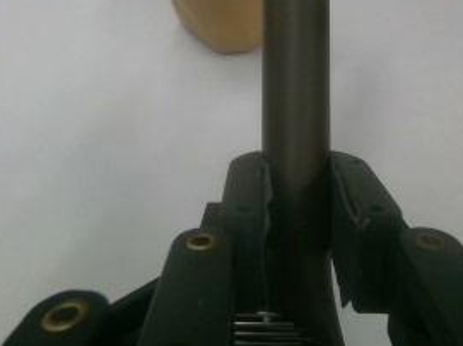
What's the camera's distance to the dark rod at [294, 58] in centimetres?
8.4 cm
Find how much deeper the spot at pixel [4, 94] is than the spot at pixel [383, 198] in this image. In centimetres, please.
16.1 cm
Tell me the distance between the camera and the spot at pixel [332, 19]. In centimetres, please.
25.3 cm
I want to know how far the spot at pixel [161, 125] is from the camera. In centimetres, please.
22.4 cm
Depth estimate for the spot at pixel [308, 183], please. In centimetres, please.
8.9 cm
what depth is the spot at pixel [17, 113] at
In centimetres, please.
23.2 cm
